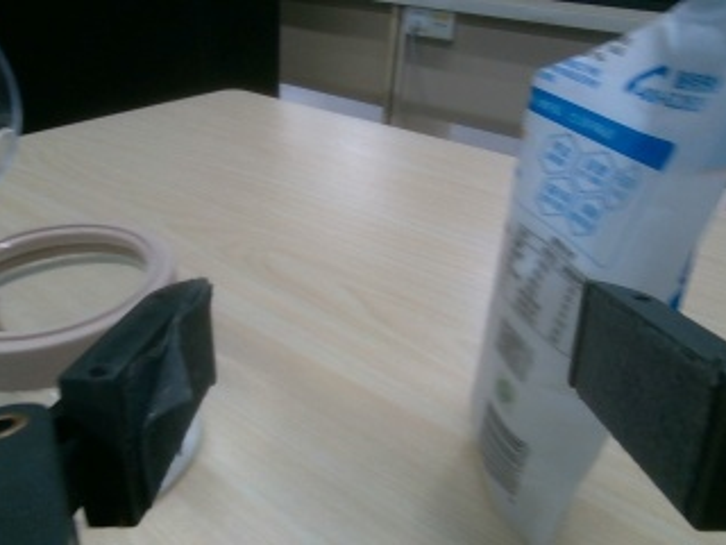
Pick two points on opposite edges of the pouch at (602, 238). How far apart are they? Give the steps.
True size ≈ 6.1 cm
Opposite edges: (511, 195), (688, 278)
Size in pixels = sqrt((688 - 511)^2 + (278 - 195)^2) = 195 px
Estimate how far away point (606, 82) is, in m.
0.134
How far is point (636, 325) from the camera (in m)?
0.079
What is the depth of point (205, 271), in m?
0.341
